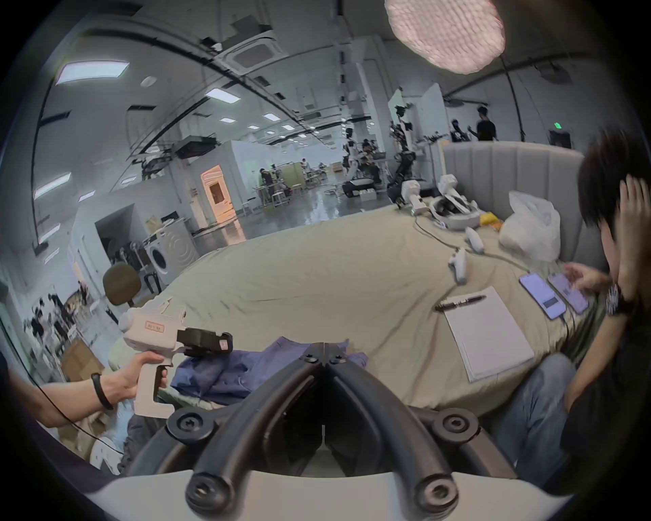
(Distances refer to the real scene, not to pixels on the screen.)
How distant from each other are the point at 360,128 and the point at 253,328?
24.977 feet

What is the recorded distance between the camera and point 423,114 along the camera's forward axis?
7.961ft

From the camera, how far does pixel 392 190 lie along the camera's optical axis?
2.553 meters

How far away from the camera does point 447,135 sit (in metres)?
1.921

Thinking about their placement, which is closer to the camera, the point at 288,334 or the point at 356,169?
the point at 288,334

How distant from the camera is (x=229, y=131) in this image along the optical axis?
5.801 meters

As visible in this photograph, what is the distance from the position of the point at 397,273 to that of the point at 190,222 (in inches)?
319.83

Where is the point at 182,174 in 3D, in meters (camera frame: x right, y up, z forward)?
(-5.523, 3.317, 5.574)

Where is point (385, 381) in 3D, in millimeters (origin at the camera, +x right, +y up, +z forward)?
(104, -211, 284)

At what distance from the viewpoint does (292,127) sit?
6.250 meters

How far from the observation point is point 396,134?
89.43 inches

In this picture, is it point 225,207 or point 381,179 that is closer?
point 381,179

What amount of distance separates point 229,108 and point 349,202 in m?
6.069

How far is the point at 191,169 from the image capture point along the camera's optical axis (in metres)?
5.956

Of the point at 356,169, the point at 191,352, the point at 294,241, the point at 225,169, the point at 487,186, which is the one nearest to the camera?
the point at 191,352

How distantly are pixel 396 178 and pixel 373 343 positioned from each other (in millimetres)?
2772

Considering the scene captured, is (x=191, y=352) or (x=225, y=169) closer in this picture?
(x=191, y=352)

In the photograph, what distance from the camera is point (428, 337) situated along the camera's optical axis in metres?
0.332

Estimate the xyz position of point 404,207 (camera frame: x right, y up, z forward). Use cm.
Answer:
(47.9, 32.6, 108.1)

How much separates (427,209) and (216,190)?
7.770 meters

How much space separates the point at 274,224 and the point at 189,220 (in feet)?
16.220

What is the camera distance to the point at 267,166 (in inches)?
259.60

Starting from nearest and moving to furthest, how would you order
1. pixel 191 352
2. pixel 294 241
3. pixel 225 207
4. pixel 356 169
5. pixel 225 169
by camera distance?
pixel 191 352 → pixel 294 241 → pixel 356 169 → pixel 225 169 → pixel 225 207
